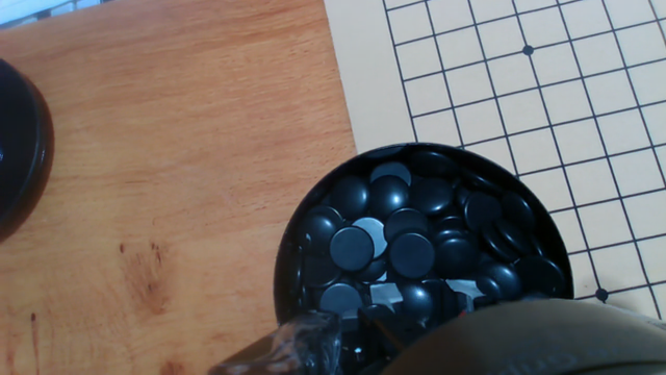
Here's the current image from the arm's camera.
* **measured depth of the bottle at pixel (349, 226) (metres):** no bottle visible
* **the spot at (96, 217) to the spot at (545, 257) straight line (metres):** 0.248
* **pixel of the round black bowl:** (291, 243)
* **the spot at (289, 163) distance from viewpoint (metres):** 0.273
